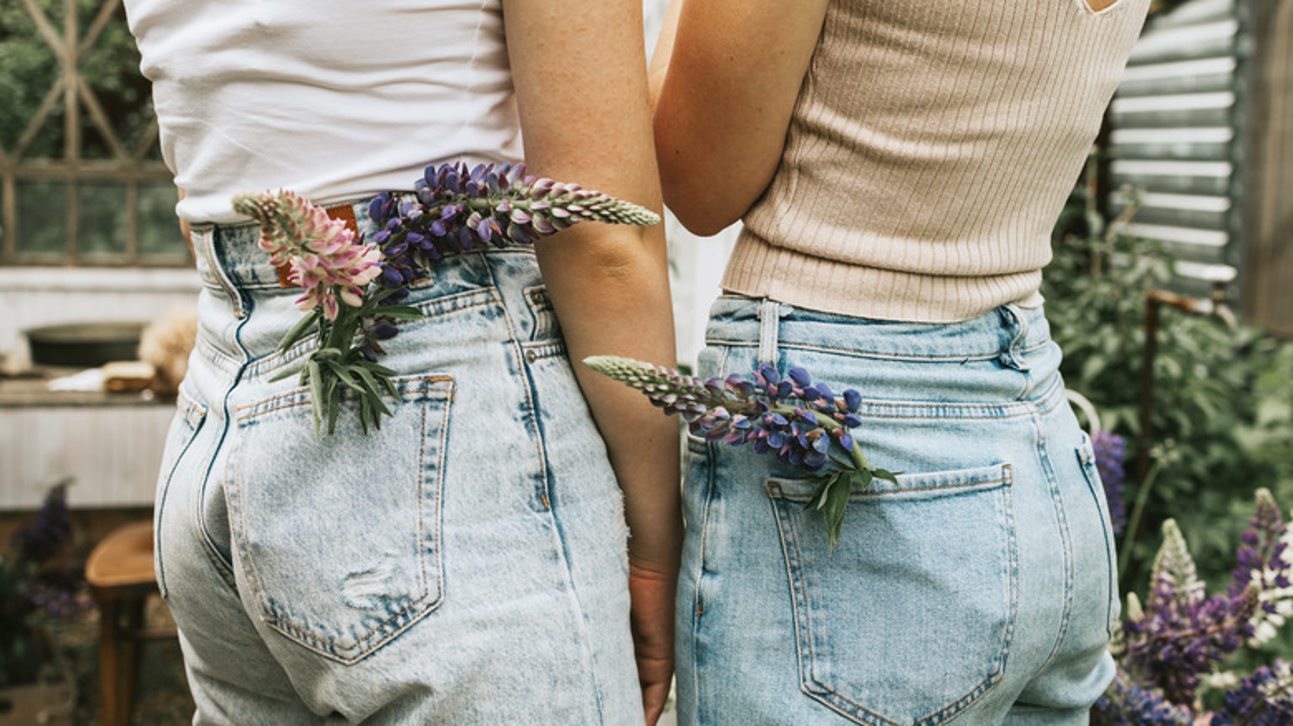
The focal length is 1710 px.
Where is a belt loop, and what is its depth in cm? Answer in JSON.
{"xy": [217, 266], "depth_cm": 106.8}
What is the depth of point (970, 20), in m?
1.02
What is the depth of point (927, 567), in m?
1.05
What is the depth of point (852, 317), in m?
1.08
